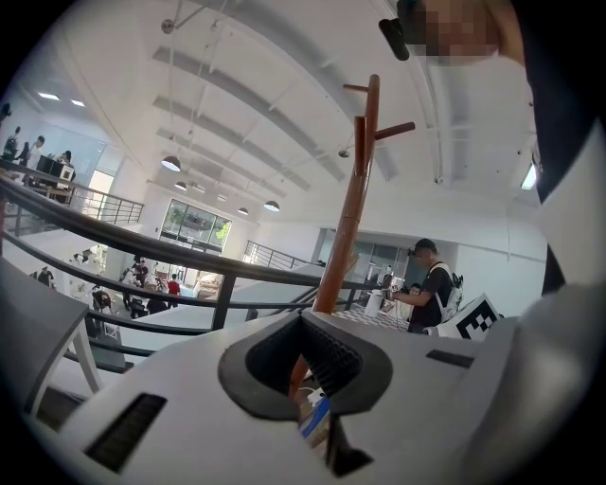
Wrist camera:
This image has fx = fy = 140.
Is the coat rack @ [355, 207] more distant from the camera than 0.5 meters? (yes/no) no
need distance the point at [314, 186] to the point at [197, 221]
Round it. 5.0 meters
